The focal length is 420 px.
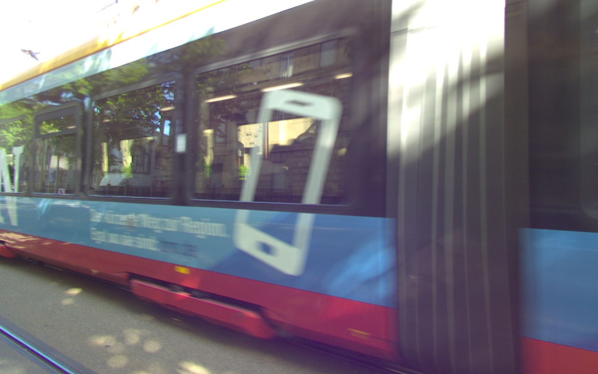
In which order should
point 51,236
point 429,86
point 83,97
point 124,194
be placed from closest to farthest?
point 429,86 < point 124,194 < point 83,97 < point 51,236

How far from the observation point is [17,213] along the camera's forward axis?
6.55m

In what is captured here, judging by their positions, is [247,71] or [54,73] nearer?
[247,71]

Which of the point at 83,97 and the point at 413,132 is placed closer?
the point at 413,132

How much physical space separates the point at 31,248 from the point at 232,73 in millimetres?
4876

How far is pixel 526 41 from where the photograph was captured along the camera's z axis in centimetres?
233

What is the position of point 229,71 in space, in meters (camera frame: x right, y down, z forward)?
(-0.60, -0.96, 3.52)

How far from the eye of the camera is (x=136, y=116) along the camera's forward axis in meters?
4.66

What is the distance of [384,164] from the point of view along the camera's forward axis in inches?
110

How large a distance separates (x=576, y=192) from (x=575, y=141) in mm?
255

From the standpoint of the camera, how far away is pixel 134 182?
4.68 meters

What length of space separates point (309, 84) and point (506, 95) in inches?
138

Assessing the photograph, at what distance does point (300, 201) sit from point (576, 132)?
1712 mm

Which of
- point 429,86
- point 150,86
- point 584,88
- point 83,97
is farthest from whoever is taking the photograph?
point 83,97

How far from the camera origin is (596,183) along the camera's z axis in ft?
7.04

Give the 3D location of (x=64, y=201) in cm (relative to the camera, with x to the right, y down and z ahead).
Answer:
(-311, 19, 545)

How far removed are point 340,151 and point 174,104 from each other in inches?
106

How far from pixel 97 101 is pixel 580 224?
501 cm

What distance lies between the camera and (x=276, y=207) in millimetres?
3202

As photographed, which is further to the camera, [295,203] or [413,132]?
[295,203]

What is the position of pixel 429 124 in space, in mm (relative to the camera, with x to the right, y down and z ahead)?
(787, -367, 2522)

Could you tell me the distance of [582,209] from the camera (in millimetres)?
2097

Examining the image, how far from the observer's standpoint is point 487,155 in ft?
7.57
